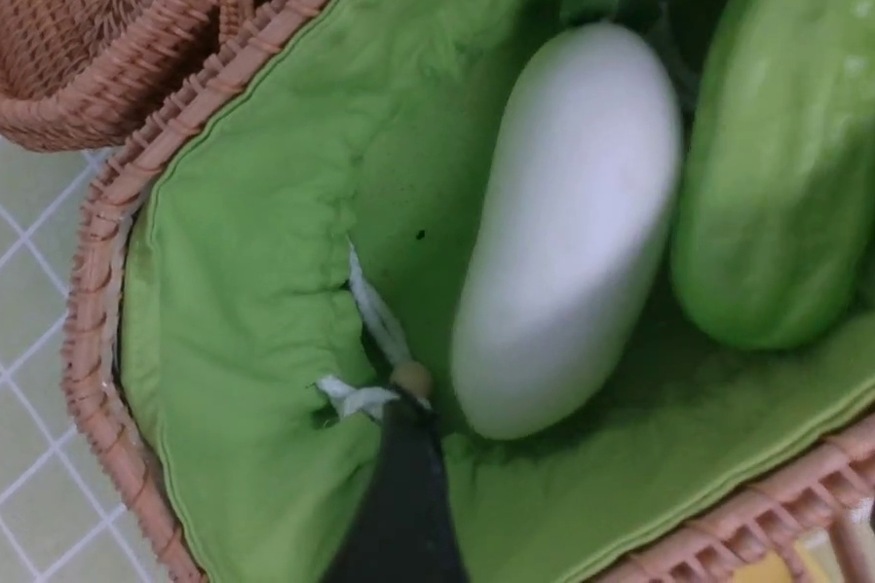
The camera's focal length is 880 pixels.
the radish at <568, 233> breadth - 0.051 m
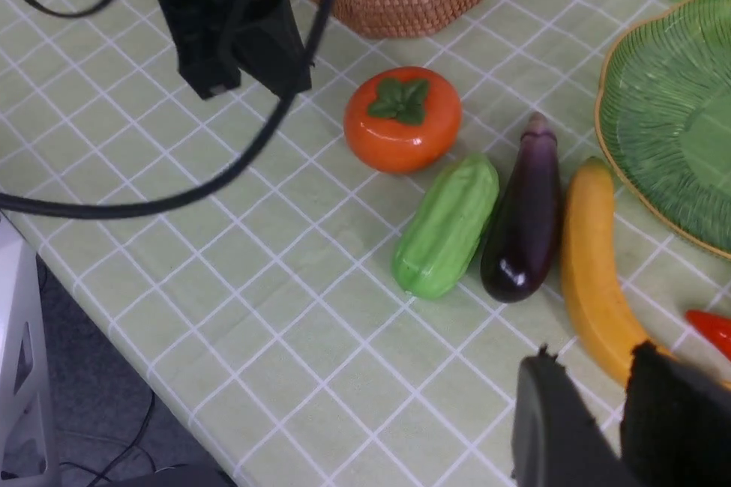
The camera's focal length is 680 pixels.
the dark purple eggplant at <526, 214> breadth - 0.044 m
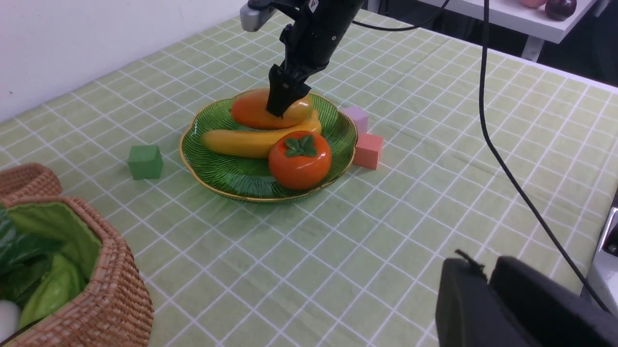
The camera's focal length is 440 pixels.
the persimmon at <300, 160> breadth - 0.088 m
